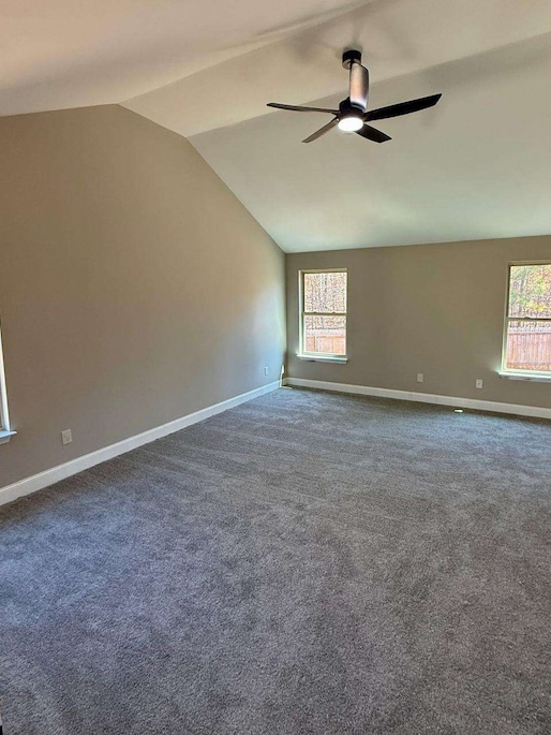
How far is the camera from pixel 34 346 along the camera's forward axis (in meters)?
3.17

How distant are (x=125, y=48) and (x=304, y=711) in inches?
114

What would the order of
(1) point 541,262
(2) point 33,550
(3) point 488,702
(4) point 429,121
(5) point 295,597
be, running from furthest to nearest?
(1) point 541,262 → (4) point 429,121 → (2) point 33,550 → (5) point 295,597 → (3) point 488,702

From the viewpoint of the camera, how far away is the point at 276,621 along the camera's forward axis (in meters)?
1.96

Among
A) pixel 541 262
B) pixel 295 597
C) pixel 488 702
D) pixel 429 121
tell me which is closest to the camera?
pixel 488 702

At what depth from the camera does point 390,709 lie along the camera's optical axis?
1.54 meters

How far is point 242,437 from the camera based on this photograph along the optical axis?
4346 millimetres

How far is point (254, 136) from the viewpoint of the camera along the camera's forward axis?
3.88 m

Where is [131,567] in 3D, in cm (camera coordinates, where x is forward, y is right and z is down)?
(240, -82, 113)

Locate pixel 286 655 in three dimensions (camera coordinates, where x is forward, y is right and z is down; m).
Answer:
(1.78, 0.05, 1.22)

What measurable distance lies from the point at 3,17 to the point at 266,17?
3.78 feet

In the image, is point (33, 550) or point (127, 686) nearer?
point (127, 686)

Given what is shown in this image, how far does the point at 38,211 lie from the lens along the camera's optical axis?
3054mm

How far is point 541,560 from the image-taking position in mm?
2298

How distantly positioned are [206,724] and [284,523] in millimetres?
1286

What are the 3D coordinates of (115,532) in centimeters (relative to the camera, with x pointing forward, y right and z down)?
(273, -105, 107)

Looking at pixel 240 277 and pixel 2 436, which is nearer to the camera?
pixel 2 436

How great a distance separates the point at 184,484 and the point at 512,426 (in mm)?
3667

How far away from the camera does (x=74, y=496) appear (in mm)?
3210

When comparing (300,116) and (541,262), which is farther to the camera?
(541,262)

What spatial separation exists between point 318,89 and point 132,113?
1.87 meters

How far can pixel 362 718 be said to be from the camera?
1519 millimetres

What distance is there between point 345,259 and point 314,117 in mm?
2686
